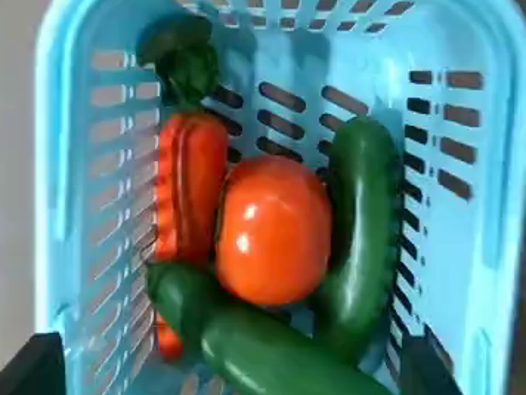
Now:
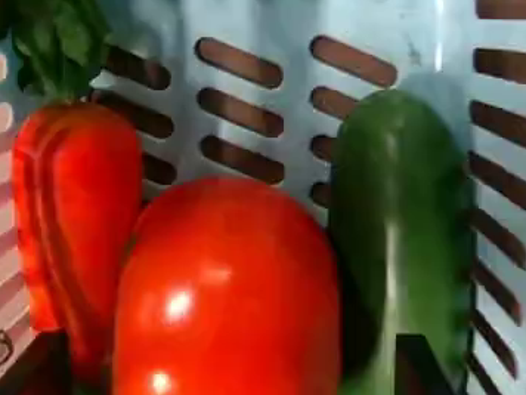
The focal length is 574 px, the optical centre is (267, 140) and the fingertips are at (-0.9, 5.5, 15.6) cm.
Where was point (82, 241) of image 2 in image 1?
[197, 184]
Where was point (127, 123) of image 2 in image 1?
[222, 125]
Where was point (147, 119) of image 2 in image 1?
[228, 124]
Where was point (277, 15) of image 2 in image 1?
[305, 73]
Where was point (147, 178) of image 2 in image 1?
[226, 157]
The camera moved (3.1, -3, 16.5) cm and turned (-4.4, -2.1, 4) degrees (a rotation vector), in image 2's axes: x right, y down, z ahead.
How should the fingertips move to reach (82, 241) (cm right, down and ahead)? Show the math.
In image 1: (197, 184)
Lens distortion: small
With the camera's turn undone = (197, 184) rotated by (4.4, 2.1, -4) degrees = (220, 144)
Disparity in x = 220 - 82 = 138 px
Pixels from centre = 220 - 267 = -47 px
Depth = (focal length * move right - pixels from centre * move ahead) / disparity = (574 * 3.1 - (-47) * 16.5) / 138 = (1779.4 - (-775.5)) / 138 = 2554.9 / 138 = 18.5 cm
Right of the camera = (x - centre x) * depth / focal length = (82 - 267) * 18.5 / 574 = -6.0 cm
Down from the camera = (y - centre y) * depth / focal length = (241 - 140) * 18.5 / 574 = 3.3 cm
From the fingertips = (right, down, depth) - fingertips = (-6.0, 3.3, 18.5) - (-0.9, 5.5, 15.6) = (-5.1, -2.2, 2.9) cm
Between the fingers? no
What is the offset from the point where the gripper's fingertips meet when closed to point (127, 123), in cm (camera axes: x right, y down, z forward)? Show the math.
In image 1: (222, 125)
Lens distortion: small
With the camera's turn undone = (222, 125) rotated by (4.4, 2.1, -4) degrees = (240, 83)
Disparity in x = 240 - 127 = 113 px
Pixels from centre = 240 - 267 = -27 px
Depth = (focal length * move right - pixels from centre * move ahead) / disparity = (574 * 3.1 - (-27) * 16.5) / 113 = (1779.4 - (-445.5)) / 113 = 2224.9 / 113 = 19.7 cm
Right of the camera = (x - centre x) * depth / focal length = (127 - 267) * 19.7 / 574 = -4.8 cm
Down from the camera = (y - centre y) * depth / focal length = (123 - 140) * 19.7 / 574 = -0.6 cm
From the fingertips = (right, down, depth) - fingertips = (-4.8, -0.6, 19.7) - (-0.9, 5.5, 15.6) = (-3.9, -6.1, 4.1) cm
Between the fingers? no
